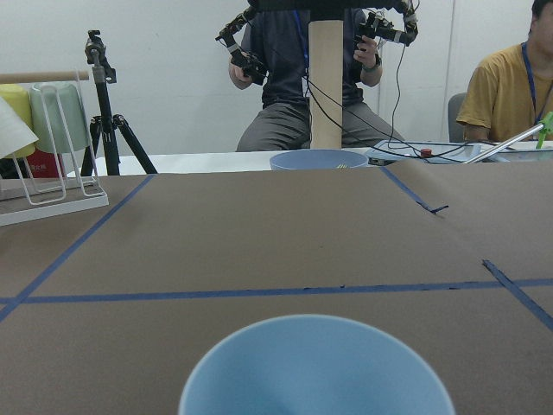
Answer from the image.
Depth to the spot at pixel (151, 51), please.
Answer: Around 231.6cm.
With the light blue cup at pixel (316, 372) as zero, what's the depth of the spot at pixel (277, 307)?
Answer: Around 15.5cm.
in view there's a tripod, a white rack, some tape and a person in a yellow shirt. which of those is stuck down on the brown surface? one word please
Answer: tape
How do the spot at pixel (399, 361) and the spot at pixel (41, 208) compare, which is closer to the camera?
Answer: The spot at pixel (399, 361).
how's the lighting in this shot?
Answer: bright and fairly even
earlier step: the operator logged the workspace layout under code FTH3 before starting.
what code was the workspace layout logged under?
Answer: the layout was logged under code FTH3.
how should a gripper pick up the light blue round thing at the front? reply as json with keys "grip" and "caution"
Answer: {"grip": "hold it gently by the rim or sides", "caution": "don't squeeze hard, and keep it level in case there's something inside"}
